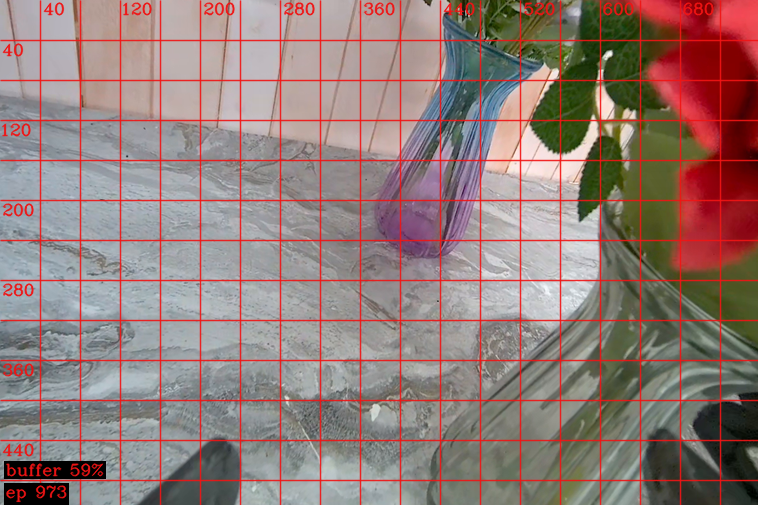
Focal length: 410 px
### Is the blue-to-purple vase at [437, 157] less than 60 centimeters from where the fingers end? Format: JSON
{"estimate": true}

